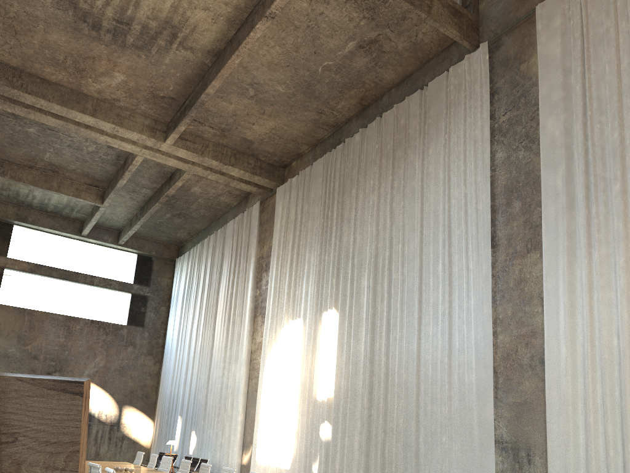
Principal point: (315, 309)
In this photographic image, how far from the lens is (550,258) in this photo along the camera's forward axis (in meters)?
7.80

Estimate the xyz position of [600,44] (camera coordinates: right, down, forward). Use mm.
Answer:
(4119, -3825, 7793)

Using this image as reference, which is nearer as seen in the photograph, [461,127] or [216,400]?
[461,127]

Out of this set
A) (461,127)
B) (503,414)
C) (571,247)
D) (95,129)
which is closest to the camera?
(571,247)

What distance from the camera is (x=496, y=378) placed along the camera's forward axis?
8.40 m

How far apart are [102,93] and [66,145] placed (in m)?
3.31

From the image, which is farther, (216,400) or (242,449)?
(216,400)

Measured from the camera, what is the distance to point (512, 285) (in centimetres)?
848

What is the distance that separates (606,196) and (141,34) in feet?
30.8

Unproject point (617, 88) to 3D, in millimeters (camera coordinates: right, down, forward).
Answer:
(4134, -3022, 7391)

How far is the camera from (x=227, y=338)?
55.8ft

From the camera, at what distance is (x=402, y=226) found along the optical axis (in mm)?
10754

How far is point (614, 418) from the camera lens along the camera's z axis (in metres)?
6.64

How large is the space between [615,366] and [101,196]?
16.7 meters

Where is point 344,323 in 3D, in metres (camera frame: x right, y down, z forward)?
(0.65, 0.31, 11.84)

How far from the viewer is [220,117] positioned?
13856mm

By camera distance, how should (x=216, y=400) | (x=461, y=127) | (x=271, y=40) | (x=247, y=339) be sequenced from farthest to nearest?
(x=216, y=400)
(x=247, y=339)
(x=271, y=40)
(x=461, y=127)

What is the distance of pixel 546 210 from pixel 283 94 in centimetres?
724

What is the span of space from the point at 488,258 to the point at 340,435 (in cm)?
472

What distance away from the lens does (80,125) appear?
1374 centimetres

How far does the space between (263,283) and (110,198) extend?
6232mm

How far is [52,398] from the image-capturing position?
0.79 metres

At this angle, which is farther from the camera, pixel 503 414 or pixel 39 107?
pixel 39 107
